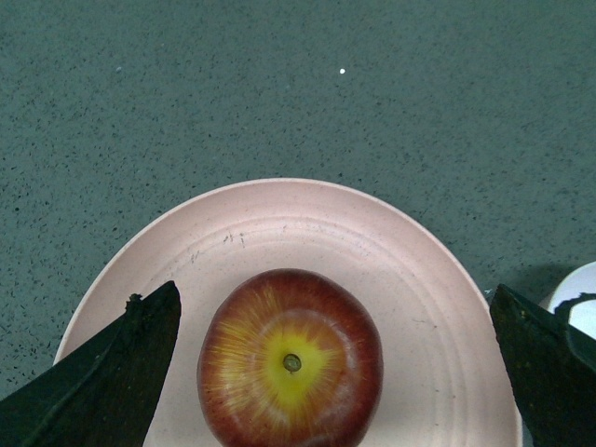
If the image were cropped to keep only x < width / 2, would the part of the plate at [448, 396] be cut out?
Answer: yes
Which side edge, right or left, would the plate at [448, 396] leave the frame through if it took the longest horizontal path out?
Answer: left
